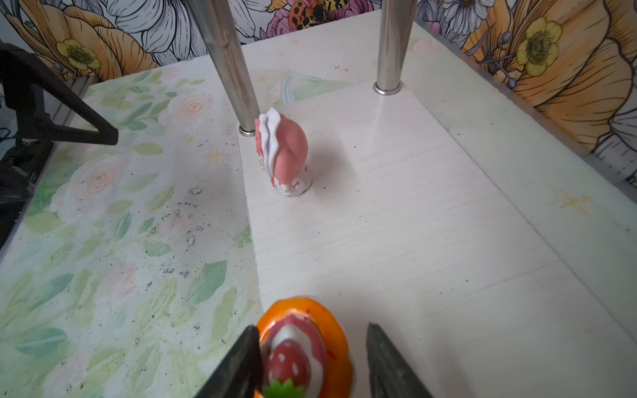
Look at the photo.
Tell me how far into the scene the orange-rimmed toy at (303, 344) sits, measured from the camera.
Answer:
Depth: 3.1 inches.
the spot at pixel (97, 264) further from lens than the white-rimmed toy at (282, 152)
Answer:
Yes
Depth estimate for the spot at pixel (94, 254), please.
Answer:
That's 10.5 inches.
How far away does the spot at pixel (511, 306) sit from the point where this was shot?
Answer:
Roughly 5.4 inches.
What's the camera depth reading for the spot at pixel (300, 167)?
Answer:
It's about 6.5 inches away.
